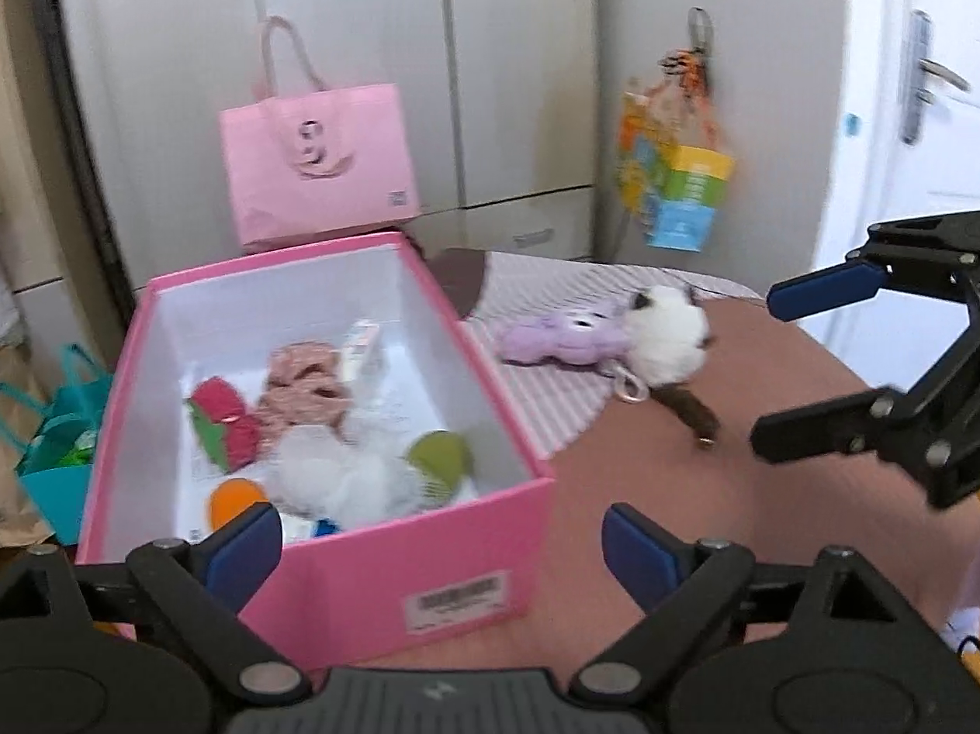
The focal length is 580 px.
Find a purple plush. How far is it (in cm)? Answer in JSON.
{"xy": [569, 336], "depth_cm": 45.7}
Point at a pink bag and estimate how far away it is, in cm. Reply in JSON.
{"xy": [320, 165], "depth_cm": 92.8}
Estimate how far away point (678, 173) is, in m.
0.830
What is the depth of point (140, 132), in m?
0.875
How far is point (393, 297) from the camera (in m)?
0.476
